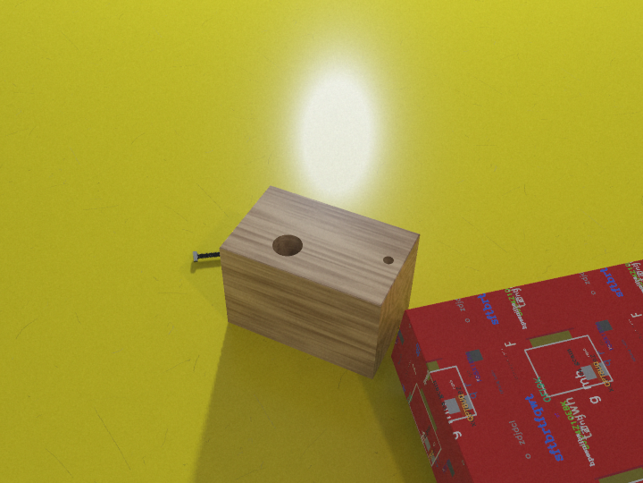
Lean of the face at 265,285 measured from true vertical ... 0°
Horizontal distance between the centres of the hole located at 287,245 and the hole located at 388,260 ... 5.4 cm
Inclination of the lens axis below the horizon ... 45°
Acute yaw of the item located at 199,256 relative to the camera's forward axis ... 80°
